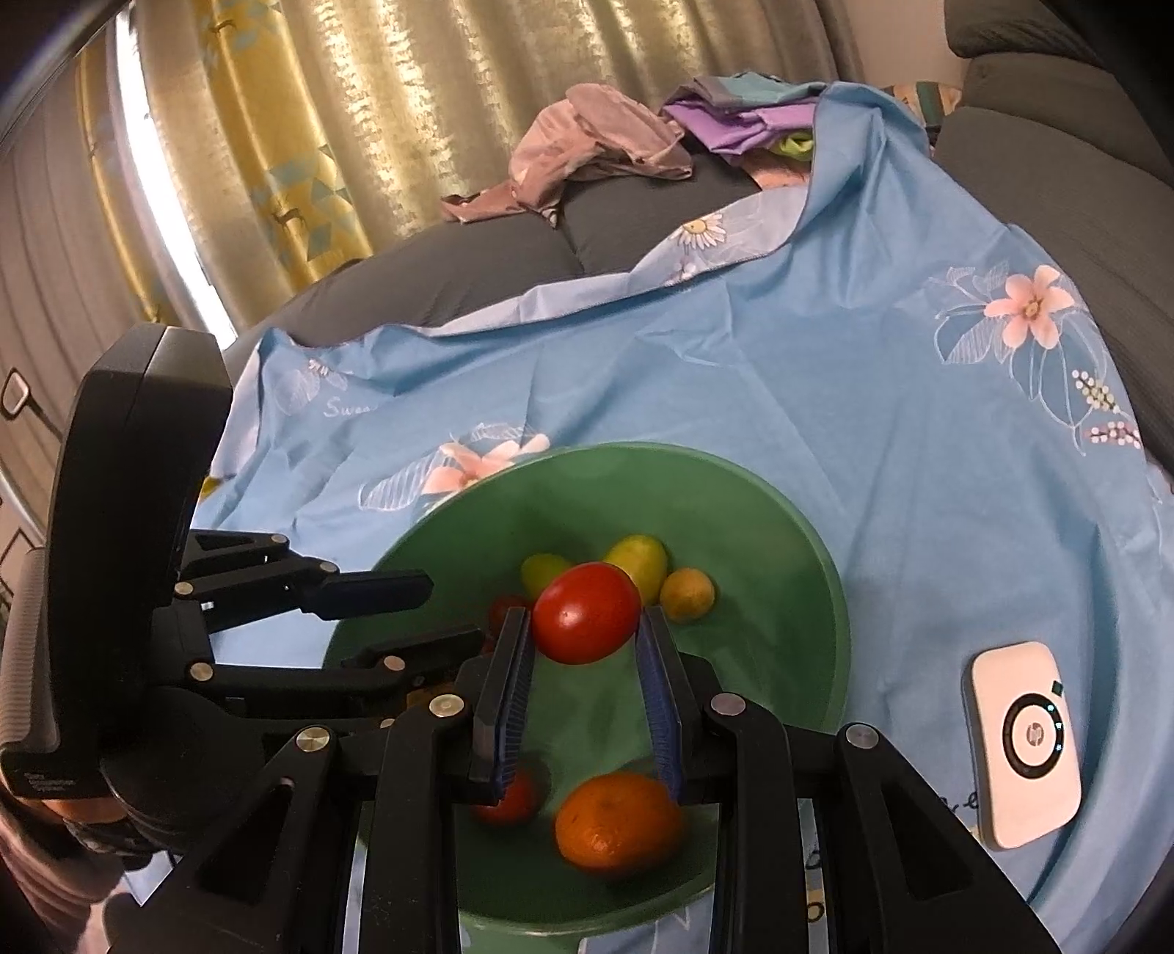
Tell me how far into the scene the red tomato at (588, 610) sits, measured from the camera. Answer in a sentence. I'd estimate 109 mm.
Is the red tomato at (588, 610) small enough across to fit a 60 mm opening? yes
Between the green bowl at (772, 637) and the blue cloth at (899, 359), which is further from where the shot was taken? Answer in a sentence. The blue cloth is the more distant one.
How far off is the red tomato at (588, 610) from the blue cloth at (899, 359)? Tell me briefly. Straight line: 403 mm.
